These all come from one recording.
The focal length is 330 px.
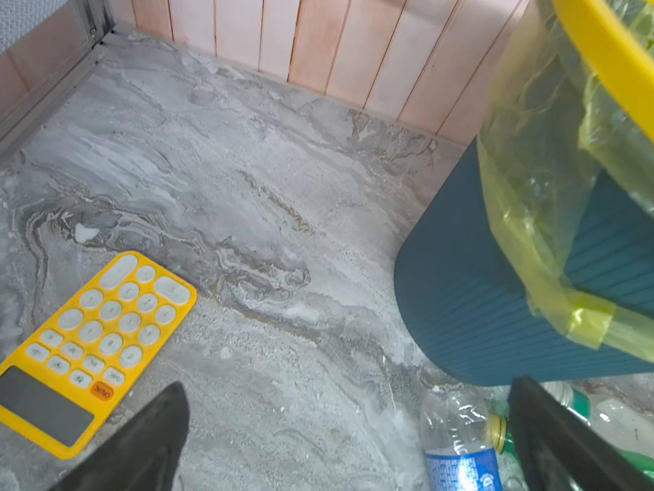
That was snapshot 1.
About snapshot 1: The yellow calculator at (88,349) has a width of 8.7 centimeters.
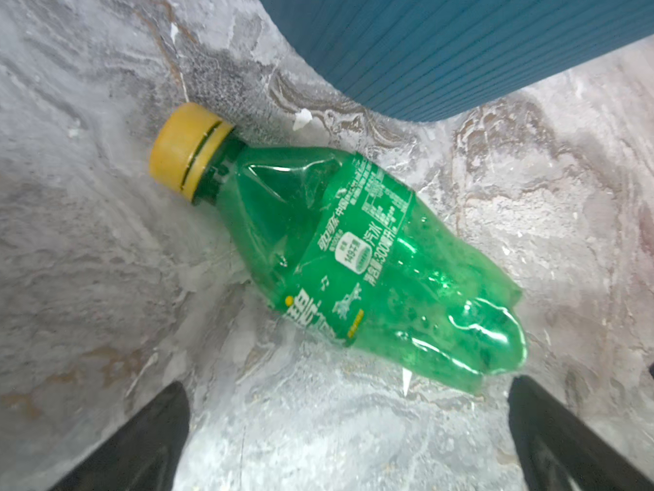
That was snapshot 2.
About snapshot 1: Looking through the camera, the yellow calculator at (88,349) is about 26.7 centimeters away.
